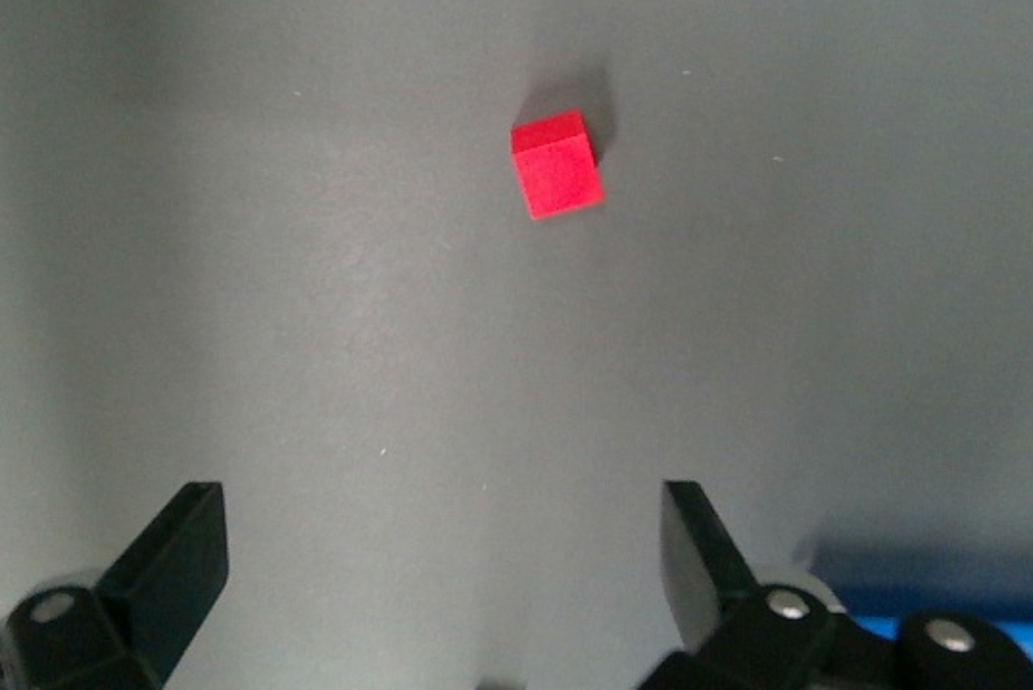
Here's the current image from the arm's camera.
**Question:** What's the distance from my viewpoint to the red cube? Use millimeters.
**Answer:** 337 millimeters

**Question:** Quick check: width of the red cube? Use millimeters.
**Answer:** 34 millimeters

